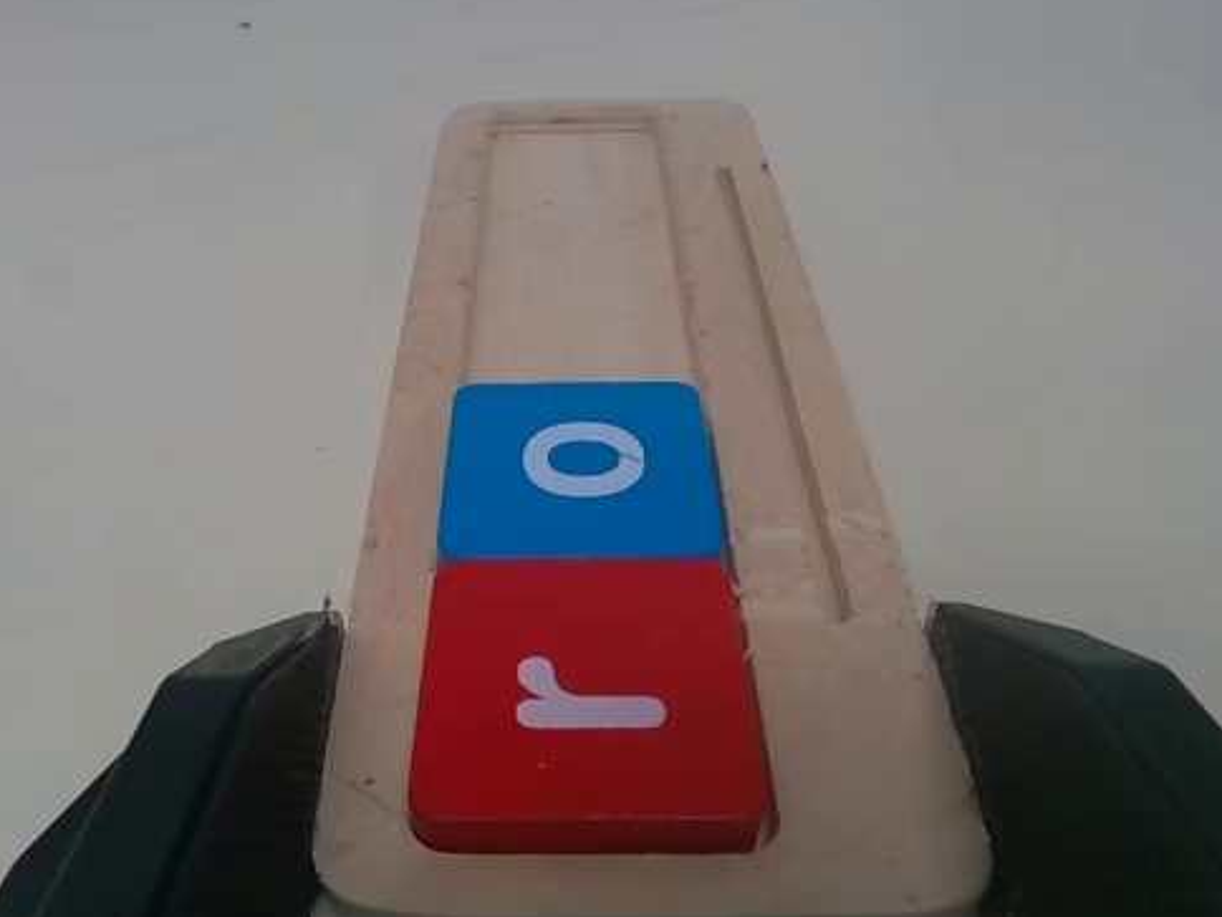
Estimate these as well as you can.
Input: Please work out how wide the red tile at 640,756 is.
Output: 1.2 in
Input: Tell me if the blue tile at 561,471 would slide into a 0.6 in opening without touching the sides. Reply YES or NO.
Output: NO
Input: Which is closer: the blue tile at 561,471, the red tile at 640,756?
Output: the red tile
